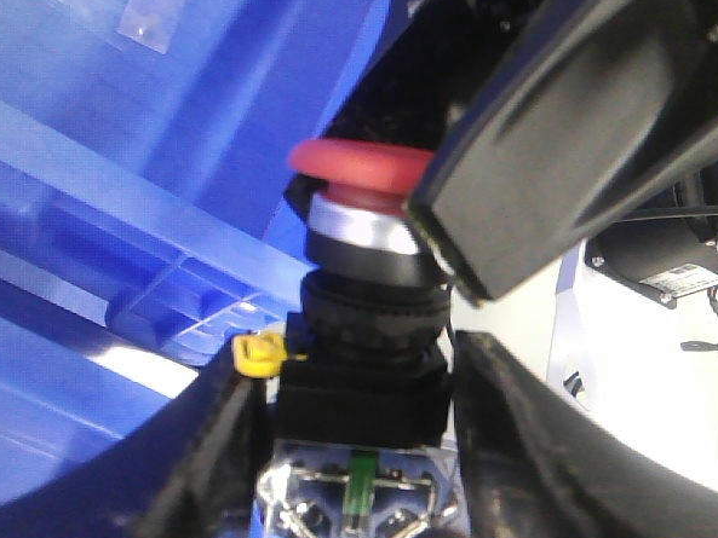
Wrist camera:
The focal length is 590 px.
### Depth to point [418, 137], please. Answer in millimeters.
125

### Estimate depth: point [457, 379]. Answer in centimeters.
11.2

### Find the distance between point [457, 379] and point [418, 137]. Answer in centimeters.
5.1

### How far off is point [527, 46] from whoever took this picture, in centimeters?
8.4

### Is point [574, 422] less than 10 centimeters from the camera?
yes

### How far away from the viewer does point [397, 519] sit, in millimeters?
111

